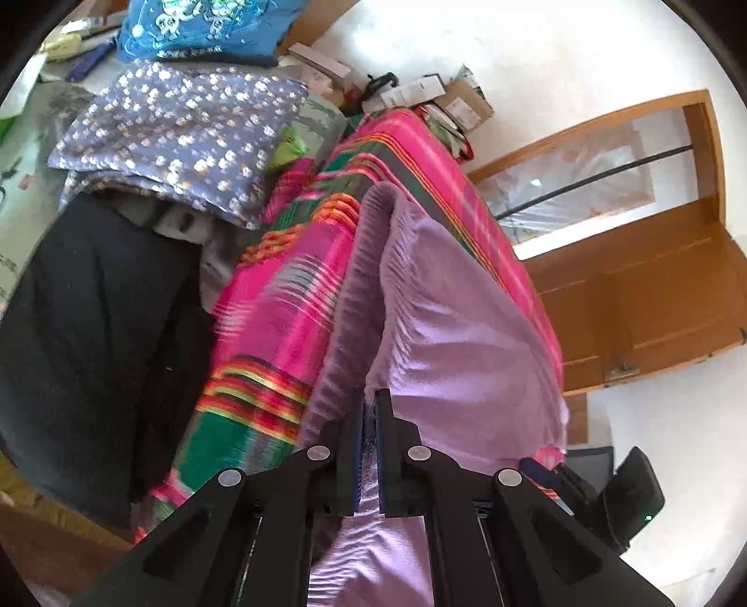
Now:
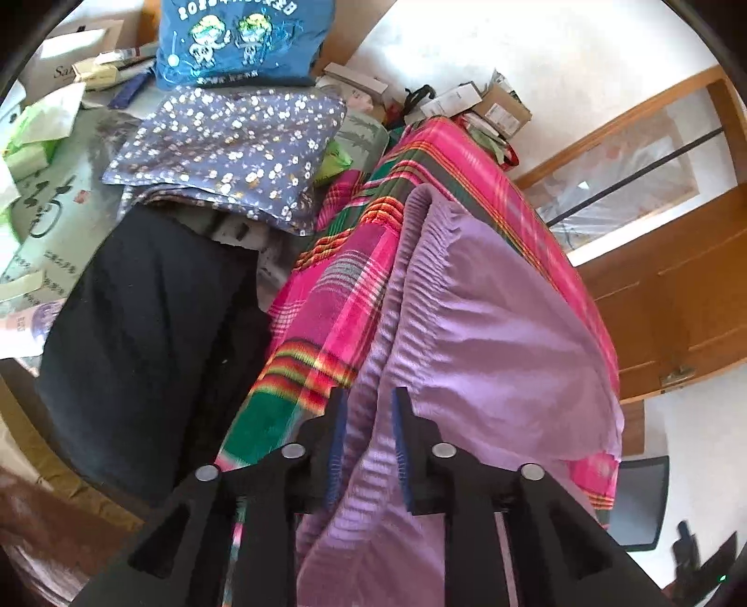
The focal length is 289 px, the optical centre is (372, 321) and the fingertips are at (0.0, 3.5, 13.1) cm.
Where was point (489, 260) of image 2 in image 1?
[446, 265]
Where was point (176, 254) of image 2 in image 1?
[117, 252]
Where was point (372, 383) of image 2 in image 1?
[328, 400]
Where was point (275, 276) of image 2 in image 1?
[218, 271]
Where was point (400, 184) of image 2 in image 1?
[358, 180]
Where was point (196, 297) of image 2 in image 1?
[137, 298]
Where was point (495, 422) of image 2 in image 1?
[453, 424]
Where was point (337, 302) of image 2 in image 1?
[288, 313]
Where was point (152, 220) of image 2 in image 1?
[93, 211]
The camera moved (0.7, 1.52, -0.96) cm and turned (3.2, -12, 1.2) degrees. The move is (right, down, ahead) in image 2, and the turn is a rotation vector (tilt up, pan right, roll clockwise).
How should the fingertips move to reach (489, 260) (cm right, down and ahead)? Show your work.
Match in image 1: (446, 265)
Lens distortion: too large to triangulate
Estimated depth ≈ 23.5 cm
Right of the camera ≈ 10.2 cm
Down from the camera ≈ -5.3 cm
Offset = (right, down, depth) − fingertips = (10.2, -5.3, 23.5) − (0.0, 3.5, 13.1) = (10.2, -8.8, 10.4) cm
Between the fingers? no
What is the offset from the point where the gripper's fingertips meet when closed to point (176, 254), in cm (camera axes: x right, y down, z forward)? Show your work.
Match in image 1: (117, 252)
Lens distortion: too large to triangulate
Estimated depth ≈ 18.0 cm
Right of the camera ≈ -15.1 cm
Down from the camera ≈ -5.1 cm
Offset = (right, down, depth) − fingertips = (-15.1, -5.1, 18.0) − (0.0, 3.5, 13.1) = (-15.1, -8.6, 4.9) cm
Between the fingers? no
